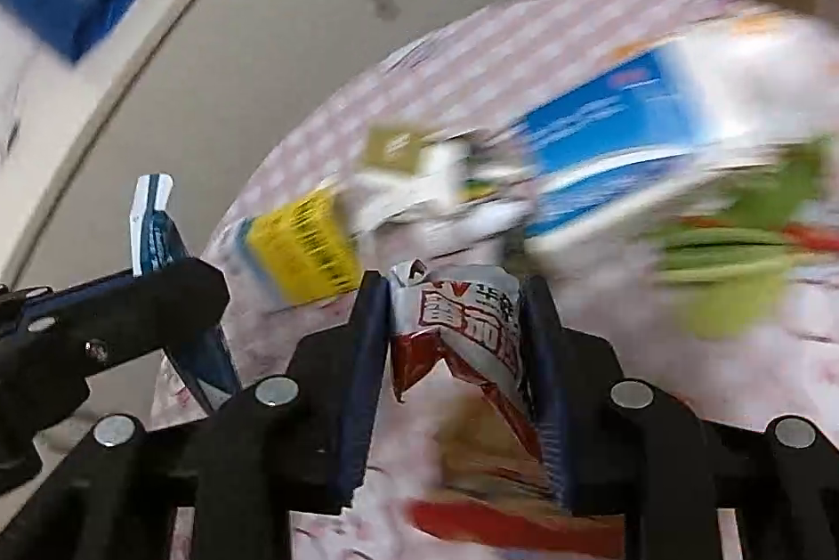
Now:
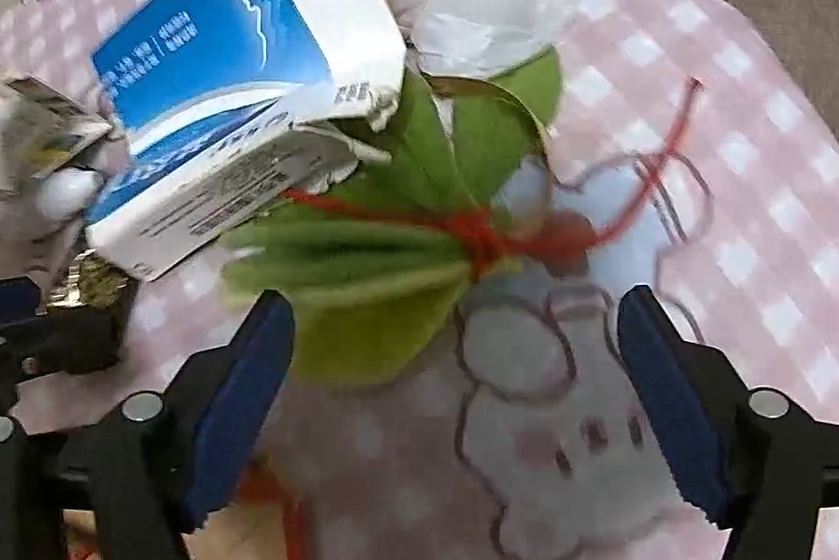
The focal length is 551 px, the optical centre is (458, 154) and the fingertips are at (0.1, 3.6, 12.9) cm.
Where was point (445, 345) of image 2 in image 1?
[774, 305]
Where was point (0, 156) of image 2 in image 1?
[446, 189]
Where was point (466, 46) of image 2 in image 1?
[789, 125]
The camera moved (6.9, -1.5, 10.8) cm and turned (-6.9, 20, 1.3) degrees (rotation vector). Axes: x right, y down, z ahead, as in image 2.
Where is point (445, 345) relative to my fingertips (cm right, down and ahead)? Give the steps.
Same point in image 1: (774, 305)
Lens distortion: too large to triangulate
Depth by eye ~ 15.1 cm
Right of the camera ~ -0.4 cm
Down from the camera ~ 5.5 cm
From the fingertips = (right, down, depth) - fingertips = (-0.4, 5.5, 15.1) - (0.1, 3.6, 12.9) = (-0.5, 1.9, 2.2) cm
Between the fingers? no
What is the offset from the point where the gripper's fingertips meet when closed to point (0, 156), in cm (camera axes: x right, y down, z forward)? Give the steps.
Same point in image 1: (446, 189)
Lens distortion: too large to triangulate
Depth by eye ~ 14.6 cm
Right of the camera ~ -16.4 cm
Down from the camera ~ 0.1 cm
From the fingertips = (right, down, depth) - fingertips = (-16.4, 0.1, 14.6) - (0.1, 3.6, 12.9) = (-16.5, -3.5, 1.7) cm
Between the fingers? no
